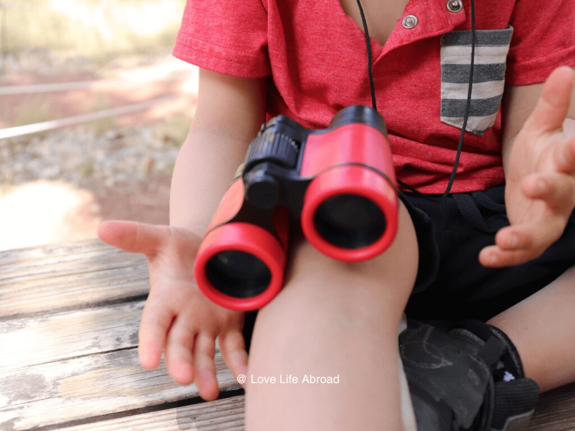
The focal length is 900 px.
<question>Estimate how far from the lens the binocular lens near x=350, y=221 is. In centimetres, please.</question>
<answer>41.2</answer>
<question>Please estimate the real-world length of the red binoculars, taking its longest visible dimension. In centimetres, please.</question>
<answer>11.4</answer>
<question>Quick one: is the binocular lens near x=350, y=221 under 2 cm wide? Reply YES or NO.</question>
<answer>NO</answer>
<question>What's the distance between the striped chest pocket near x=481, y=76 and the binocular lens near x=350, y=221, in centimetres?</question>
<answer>21.2</answer>
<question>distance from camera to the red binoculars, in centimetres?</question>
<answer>42.2</answer>
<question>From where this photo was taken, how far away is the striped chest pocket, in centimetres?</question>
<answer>57.8</answer>
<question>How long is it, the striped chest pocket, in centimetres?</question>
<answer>6.3</answer>
